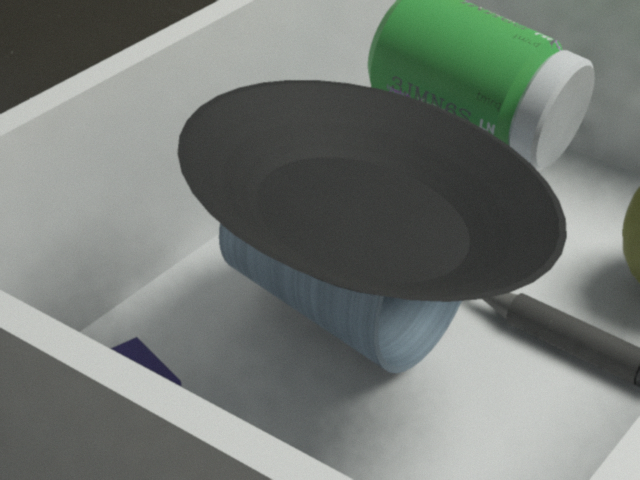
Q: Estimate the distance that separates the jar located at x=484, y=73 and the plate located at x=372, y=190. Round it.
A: 10 centimeters
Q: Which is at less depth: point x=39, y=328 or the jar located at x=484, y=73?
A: Point x=39, y=328
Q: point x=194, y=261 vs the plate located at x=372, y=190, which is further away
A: Point x=194, y=261
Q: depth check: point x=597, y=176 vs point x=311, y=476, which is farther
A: Point x=597, y=176
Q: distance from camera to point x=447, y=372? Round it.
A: 56 centimeters
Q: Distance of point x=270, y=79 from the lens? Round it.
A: 64 centimeters
